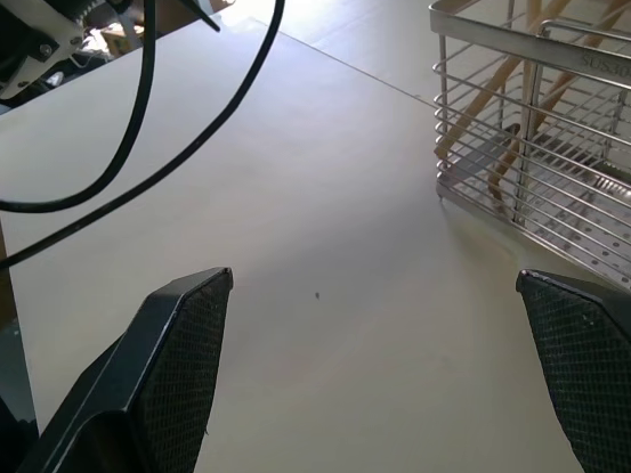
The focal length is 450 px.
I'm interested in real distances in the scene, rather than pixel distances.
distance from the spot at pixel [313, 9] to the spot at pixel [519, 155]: 0.489 m
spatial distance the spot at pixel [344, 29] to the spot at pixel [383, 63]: 0.116 m
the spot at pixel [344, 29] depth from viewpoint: 0.578 m
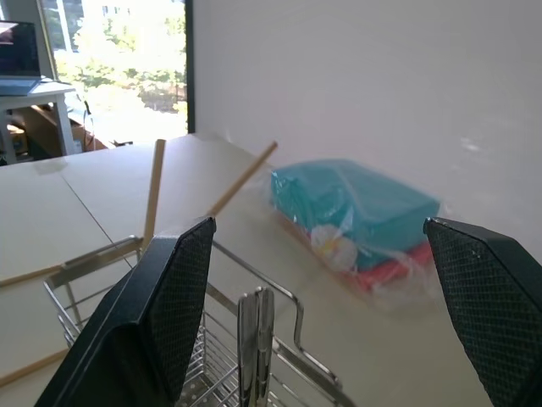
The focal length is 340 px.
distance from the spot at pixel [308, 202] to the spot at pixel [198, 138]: 0.451 m
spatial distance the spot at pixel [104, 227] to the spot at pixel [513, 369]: 0.555 m
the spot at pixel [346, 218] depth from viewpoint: 0.459 m
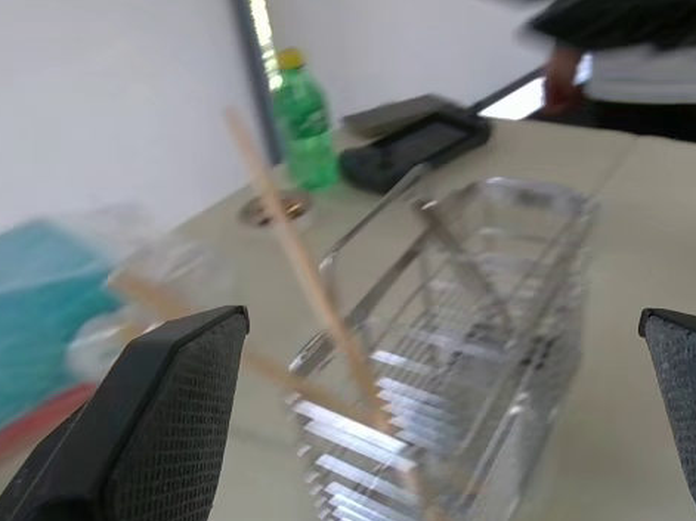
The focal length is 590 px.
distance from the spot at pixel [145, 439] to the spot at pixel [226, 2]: 0.977 m
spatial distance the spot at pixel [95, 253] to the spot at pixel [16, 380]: 0.130 m
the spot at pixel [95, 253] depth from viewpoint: 0.525 m
